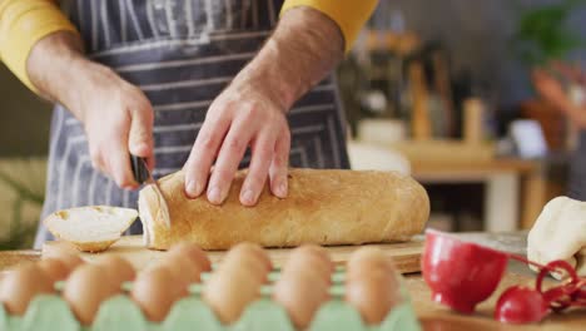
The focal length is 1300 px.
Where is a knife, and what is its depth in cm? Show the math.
Position in the image: (150, 181)
Edge pixels: (132, 154), (169, 227)
Apparent size = √((169 − 132)² + (227 − 154)²) = 82 px
Physical size ≈ 8.9 cm
Depth = focal length × physical size / apparent size = 1300 × 8.9 / 82 = 141.1 cm
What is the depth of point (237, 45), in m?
1.743
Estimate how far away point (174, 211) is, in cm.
146.3
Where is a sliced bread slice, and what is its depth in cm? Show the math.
Position in the image: (90, 226)
Edge pixels: (48, 228), (133, 222)
Apparent size = √((133 − 48)² + (228 − 222)²) = 85 px
Physical size ≈ 9.5 cm
Depth = focal length × physical size / apparent size = 1300 × 9.5 / 85 = 145.3 cm
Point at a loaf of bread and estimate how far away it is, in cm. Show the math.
Position in the image: (292, 215)
Edge pixels: (142, 220), (427, 204)
Apparent size = √((427 − 142)² + (220 − 204)²) = 285 px
Physical size ≈ 32.8 cm
Depth = focal length × physical size / apparent size = 1300 × 32.8 / 285 = 149.6 cm
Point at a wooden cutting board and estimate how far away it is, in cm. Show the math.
Position in the image: (278, 255)
Edge pixels: (45, 251), (421, 251)
Apparent size = 421 − 45 = 376 px
Physical size ≈ 41.4 cm
Depth = focal length × physical size / apparent size = 1300 × 41.4 / 376 = 143.1 cm
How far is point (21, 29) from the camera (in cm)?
169.0
